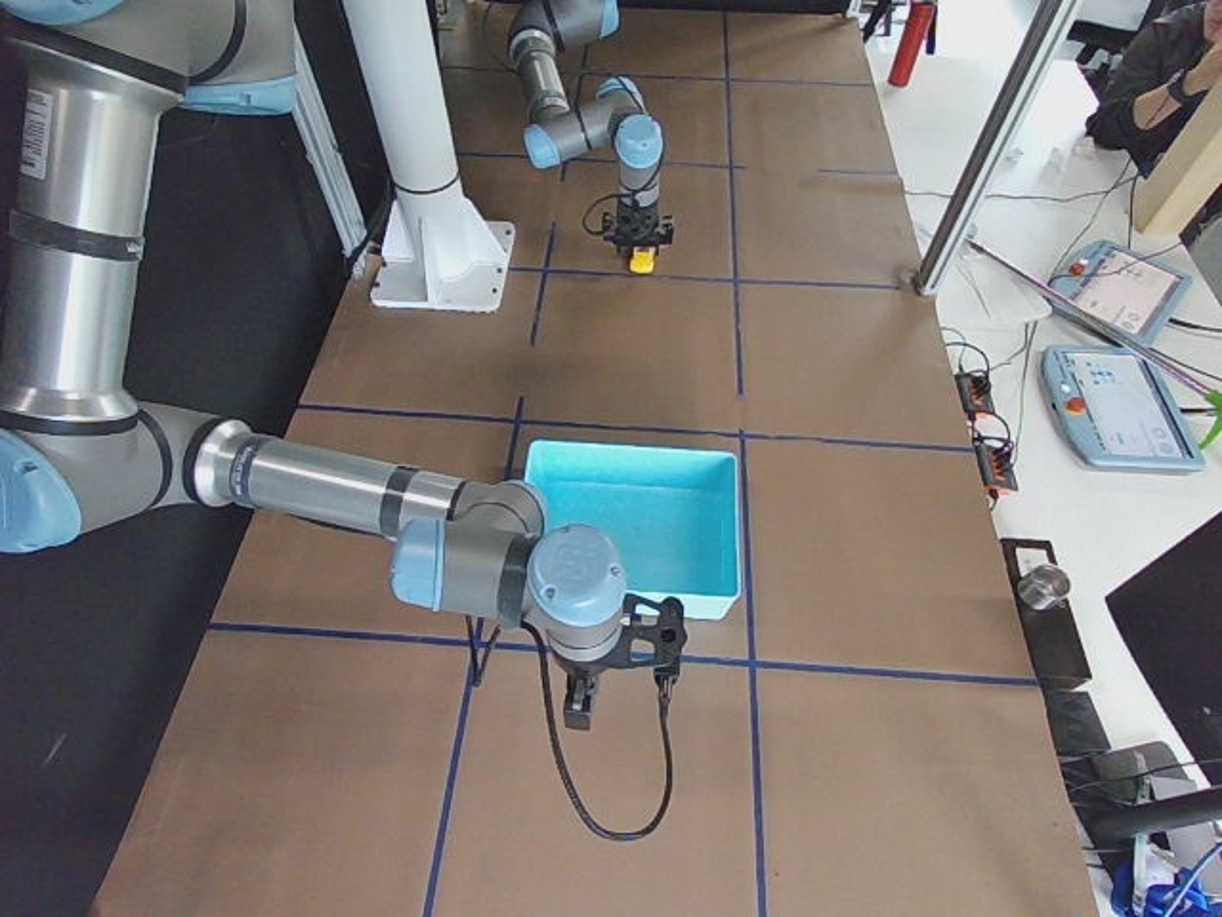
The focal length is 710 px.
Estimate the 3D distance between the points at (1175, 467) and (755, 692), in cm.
95.2
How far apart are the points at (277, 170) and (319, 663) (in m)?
0.899
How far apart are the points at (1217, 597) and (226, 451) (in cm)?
112.0
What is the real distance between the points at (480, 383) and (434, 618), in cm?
45.4
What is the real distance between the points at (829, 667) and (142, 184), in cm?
97.3
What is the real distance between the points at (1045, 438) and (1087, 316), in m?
0.344
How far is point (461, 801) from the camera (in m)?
0.908
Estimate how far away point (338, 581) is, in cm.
107.9
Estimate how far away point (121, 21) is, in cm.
51.6
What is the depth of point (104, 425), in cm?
60.3
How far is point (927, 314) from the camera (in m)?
1.405
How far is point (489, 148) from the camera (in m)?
1.734
